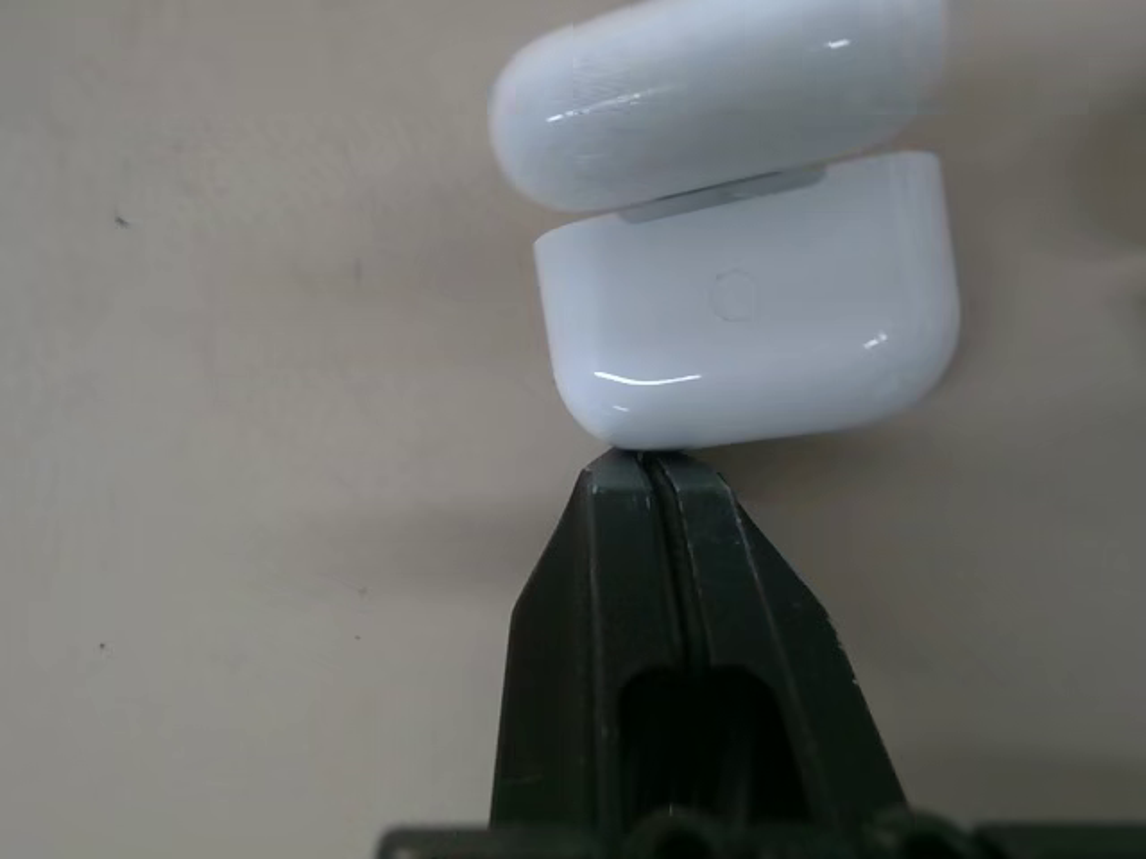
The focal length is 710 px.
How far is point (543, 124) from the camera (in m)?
0.069
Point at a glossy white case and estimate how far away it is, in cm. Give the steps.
Location: (794, 312)
Edges: (549, 344), (954, 277)
Apparent span = sqrt((954 - 549)^2 + (344 - 277)^2) = 411 px
True span: about 4.5 cm
Distance = focal length * true span / apparent span = 710 * 4.5 / 411 = 7.8 cm
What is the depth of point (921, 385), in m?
0.076
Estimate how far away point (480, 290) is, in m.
0.099
